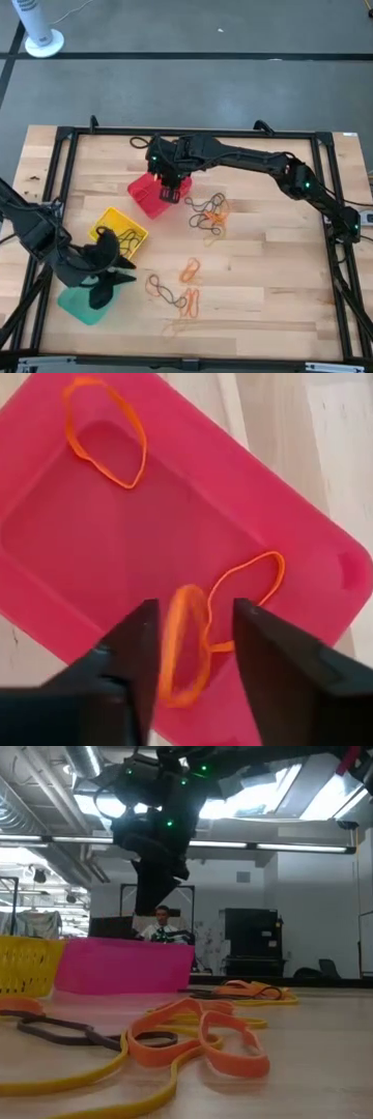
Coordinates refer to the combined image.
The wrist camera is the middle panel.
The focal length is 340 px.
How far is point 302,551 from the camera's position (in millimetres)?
210

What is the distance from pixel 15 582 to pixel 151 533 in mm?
87

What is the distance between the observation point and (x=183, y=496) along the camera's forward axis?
0.729 feet

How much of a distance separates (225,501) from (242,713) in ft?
0.401

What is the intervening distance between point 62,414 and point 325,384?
0.180 meters

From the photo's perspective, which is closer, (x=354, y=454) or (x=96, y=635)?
(x=96, y=635)

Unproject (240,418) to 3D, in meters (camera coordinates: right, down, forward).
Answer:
(0.035, -0.094, 0.233)

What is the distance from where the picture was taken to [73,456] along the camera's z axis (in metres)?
0.210

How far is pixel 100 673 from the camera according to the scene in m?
0.061

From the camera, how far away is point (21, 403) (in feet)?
0.488

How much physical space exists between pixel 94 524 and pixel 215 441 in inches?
3.49

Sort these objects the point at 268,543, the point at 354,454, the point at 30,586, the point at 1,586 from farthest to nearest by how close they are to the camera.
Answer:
the point at 354,454, the point at 268,543, the point at 30,586, the point at 1,586

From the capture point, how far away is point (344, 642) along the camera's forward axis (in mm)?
241

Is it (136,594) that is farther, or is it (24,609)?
(136,594)

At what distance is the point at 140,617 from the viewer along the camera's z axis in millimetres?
89

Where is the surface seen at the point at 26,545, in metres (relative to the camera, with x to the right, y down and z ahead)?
(-0.097, -0.009, 0.203)

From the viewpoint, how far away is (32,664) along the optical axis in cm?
20.4
